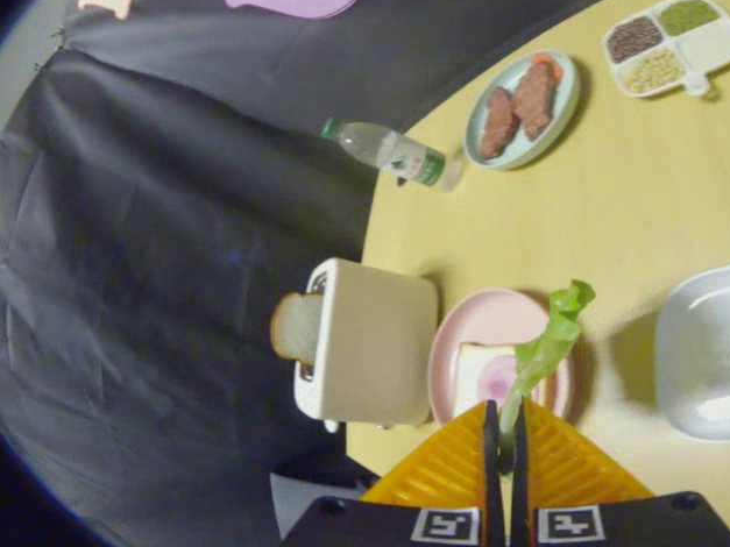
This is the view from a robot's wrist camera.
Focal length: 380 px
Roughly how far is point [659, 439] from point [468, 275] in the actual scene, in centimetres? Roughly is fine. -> 33 centimetres.
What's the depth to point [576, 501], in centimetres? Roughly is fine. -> 7 centimetres.
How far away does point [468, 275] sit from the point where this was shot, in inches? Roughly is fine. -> 19 inches.
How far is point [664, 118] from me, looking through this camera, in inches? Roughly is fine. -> 10 inches.
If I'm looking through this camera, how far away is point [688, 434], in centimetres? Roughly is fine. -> 18 centimetres.
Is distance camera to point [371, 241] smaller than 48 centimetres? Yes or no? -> No.
